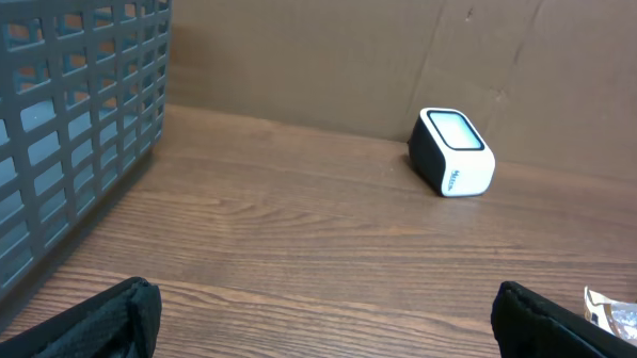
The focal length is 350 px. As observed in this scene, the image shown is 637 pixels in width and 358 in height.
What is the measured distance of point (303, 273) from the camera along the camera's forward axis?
32.4 centimetres

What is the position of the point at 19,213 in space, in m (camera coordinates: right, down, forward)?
(-0.178, 0.021, 0.206)

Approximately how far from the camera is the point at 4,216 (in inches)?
7.90

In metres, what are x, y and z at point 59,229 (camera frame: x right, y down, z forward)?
(-0.189, 0.037, 0.252)

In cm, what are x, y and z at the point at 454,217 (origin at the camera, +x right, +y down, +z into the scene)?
(17.6, 5.1, 44.9)

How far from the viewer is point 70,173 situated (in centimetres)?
24.5

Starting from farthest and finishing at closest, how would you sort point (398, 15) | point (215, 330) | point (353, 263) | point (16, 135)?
point (398, 15) → point (353, 263) → point (215, 330) → point (16, 135)

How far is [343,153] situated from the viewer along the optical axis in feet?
1.801

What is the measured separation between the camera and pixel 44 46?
0.632 ft

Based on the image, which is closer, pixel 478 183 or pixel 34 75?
pixel 34 75

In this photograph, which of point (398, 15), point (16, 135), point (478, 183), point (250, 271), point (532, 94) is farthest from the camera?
point (532, 94)

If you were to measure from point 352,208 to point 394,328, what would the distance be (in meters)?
0.167

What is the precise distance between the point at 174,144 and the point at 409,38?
39.2 centimetres

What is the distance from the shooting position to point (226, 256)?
326 mm

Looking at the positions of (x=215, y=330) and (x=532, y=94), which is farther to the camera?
(x=532, y=94)

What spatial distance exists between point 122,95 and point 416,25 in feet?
1.429

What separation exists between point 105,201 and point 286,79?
351 millimetres

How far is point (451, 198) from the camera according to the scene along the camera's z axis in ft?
1.603

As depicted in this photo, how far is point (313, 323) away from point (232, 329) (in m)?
0.064

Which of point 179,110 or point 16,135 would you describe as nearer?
point 16,135

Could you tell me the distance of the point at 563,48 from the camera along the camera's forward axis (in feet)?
1.773

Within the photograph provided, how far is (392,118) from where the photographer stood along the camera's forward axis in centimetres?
61.4

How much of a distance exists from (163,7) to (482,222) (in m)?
0.449
